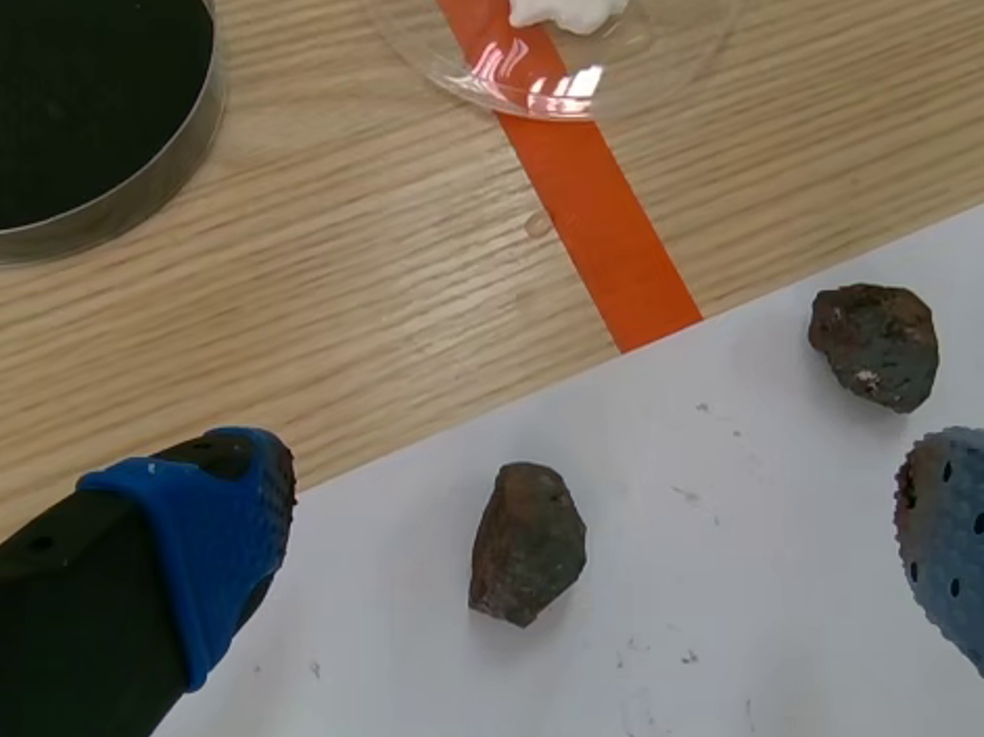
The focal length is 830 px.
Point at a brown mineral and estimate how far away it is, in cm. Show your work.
Position in the image: (531, 531)
Opposite edges: (505, 618), (557, 475)
Apparent size = sqrt((557 - 505)^2 + (618 - 475)^2) = 152 px
Actual size ≈ 2.6 cm
Depth = focal length * actual size / apparent size = 830 * 2.6 / 152 = 14.2 cm
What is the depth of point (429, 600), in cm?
14.9
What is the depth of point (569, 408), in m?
0.163
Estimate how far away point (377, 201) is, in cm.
16.9
